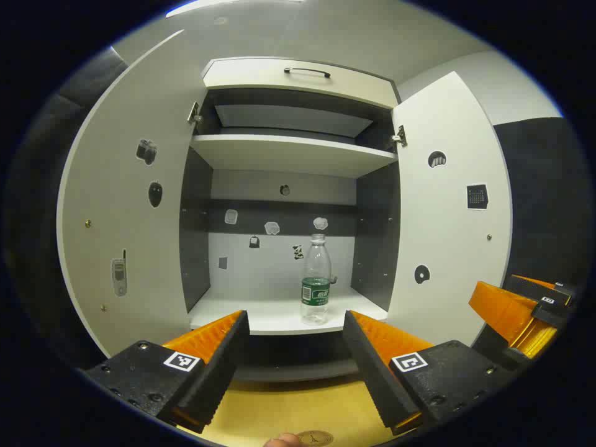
### From the camera's viewpoint, is the surface at (413,225) closer in than the surface at (235,166)? Return JSON.
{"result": true}

### Please determine whether the surface at (386,170) is closer to the camera than the surface at (307,194). Return JSON.
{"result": true}

### From the camera, how far is the surface at (412,140), in cm? Return JSON.
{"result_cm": 33.3}

### Find the distance between the surface at (380,166) and the camera. Measure in cm. Return JSON.
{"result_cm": 48.2}

### If I'm looking through this camera, how far away is the surface at (320,165), in cm? Return JSON.
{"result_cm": 52.9}

### Quick check: how far is the surface at (380,166) from the surface at (235,166), in cm? Return JSON.
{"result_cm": 41.4}

### dist the surface at (320,165) to the surface at (412,140), in cm? Return JSON.
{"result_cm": 26.5}

### Q: distance between the surface at (413,225) and the surface at (307,194), in cm? Return JSON.
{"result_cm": 35.7}

